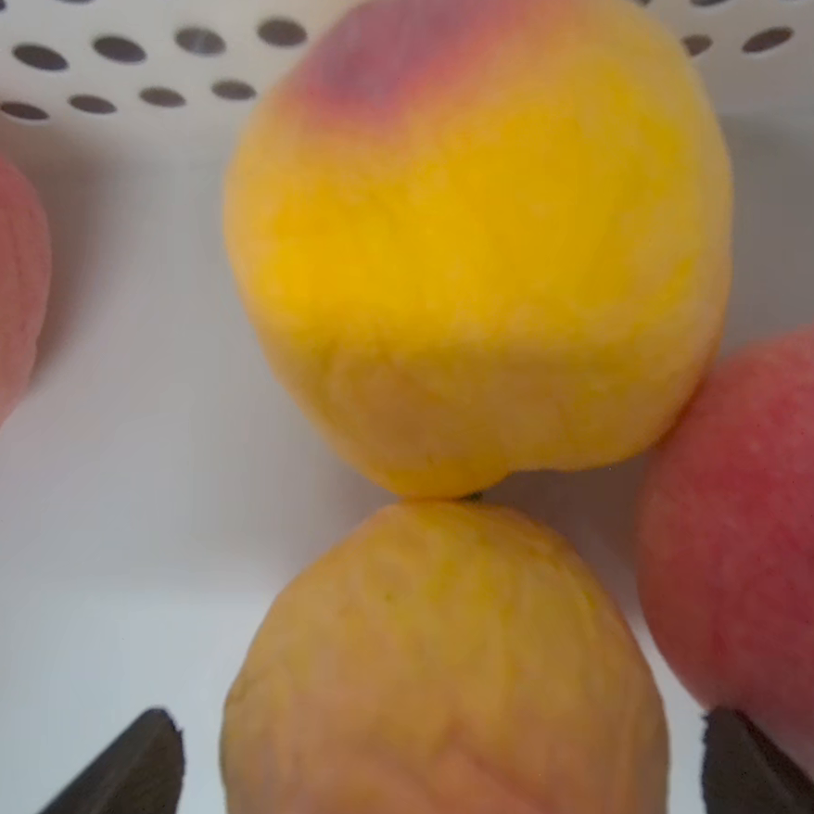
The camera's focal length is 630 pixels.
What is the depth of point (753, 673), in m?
0.085
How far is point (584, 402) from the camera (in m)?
0.080
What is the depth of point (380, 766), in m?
0.071
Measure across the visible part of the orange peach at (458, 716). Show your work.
True span ≈ 6.0 cm
Edges: (223, 716), (665, 716)
Apparent span = 665 − 223 = 442 px
